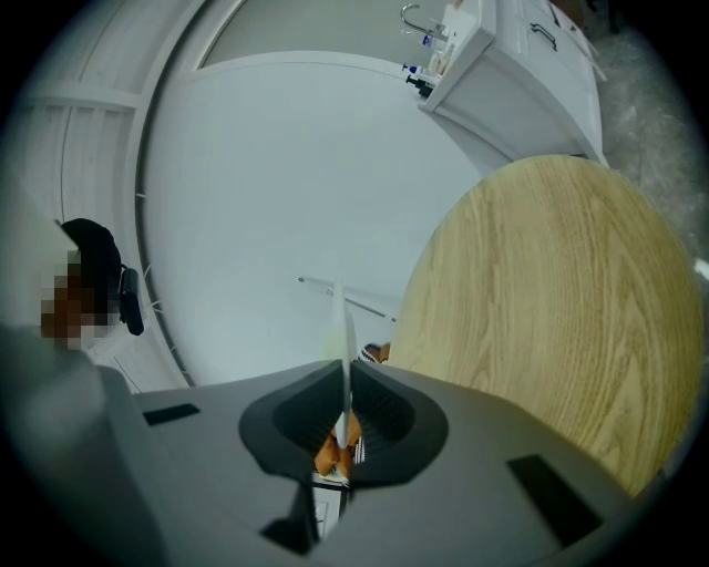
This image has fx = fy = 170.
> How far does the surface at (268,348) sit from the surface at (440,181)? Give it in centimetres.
Roughly 153.8cm in a straight line.
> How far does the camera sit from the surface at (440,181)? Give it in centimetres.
67.4cm.
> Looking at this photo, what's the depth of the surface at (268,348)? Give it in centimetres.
The depth is 116.1cm.
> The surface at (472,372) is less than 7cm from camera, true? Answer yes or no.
No
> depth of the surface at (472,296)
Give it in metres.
Around 0.236m.
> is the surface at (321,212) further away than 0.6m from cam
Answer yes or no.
Yes
